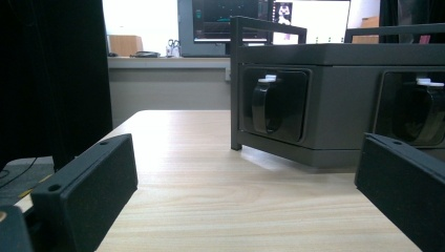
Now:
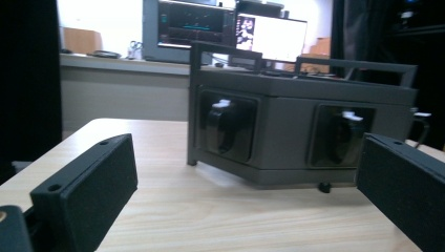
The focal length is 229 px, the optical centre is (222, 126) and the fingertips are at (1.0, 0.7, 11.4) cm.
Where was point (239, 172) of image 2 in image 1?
[289, 154]
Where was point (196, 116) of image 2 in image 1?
[240, 96]
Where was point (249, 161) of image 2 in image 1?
[300, 141]
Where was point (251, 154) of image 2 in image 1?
[303, 133]
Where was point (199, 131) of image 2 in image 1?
[244, 112]
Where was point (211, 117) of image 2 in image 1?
[256, 93]
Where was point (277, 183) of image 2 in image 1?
[334, 165]
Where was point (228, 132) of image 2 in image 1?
[275, 111]
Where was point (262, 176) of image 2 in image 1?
[317, 158]
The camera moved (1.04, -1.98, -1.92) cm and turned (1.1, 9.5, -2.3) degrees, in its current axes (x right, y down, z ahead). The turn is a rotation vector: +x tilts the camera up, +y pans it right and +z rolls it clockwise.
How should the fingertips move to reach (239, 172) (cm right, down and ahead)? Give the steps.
Match in image 1: (289, 154)
Lens distortion: small
Without the rotation = (289, 154) rotated by (-1.1, -9.5, 2.3) degrees = (248, 159)
Disparity in y = 159 - 172 = -13 px
Pixels from centre = 159 - 126 = 33 px
Depth = (focal length * move down - pixels from centre * move ahead) / disparity = (229 * (-1.98) - 33 * (-1.92)) / (-13) = (-453.42 - (-63.36)) / (-13) = -390.06 / (-13) = 30.0 cm
Right of the camera = (x - centre x) * depth / focal length = (239 - 222) * 30.0 / 229 = 2.2 cm
Down from the camera = (y - centre y) * depth / focal length = (172 - 126) * 30.0 / 229 = 6.0 cm
Offset = (right, down, depth) - fingertips = (2.2, 6.0, 30.0) - (1.0, 0.7, 11.4) = (1.2, 5.3, 18.6) cm
Would closing now pinch that exact spot? no
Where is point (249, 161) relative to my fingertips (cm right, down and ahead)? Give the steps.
Match in image 1: (300, 141)
Lens distortion: small
Without the rotation = (300, 141) rotated by (-1.1, -9.5, 2.3) degrees = (259, 147)
Disparity in y = 147 - 161 = -14 px
Pixels from centre = 147 - 126 = 21 px
Depth = (focal length * move down - pixels from centre * move ahead) / disparity = (229 * (-1.98) - 21 * (-1.92)) / (-14) = (-453.42 - (-40.32)) / (-14) = -413.1 / (-14) = 29.5 cm
Right of the camera = (x - centre x) * depth / focal length = (249 - 222) * 29.5 / 229 = 3.5 cm
Down from the camera = (y - centre y) * depth / focal length = (161 - 126) * 29.5 / 229 = 4.5 cm
Offset = (right, down, depth) - fingertips = (3.5, 4.5, 29.5) - (1.0, 0.7, 11.4) = (2.5, 3.8, 18.1) cm
Would closing now pinch that exact spot? no
